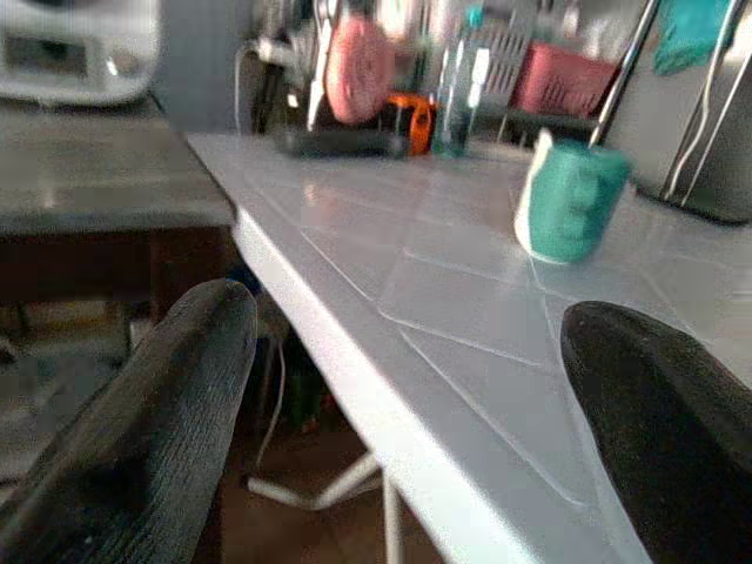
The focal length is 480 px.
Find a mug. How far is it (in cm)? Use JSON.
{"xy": [576, 181], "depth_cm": 36.6}
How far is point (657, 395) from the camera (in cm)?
7.2
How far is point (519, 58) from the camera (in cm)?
88.3
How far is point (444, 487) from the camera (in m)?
0.199
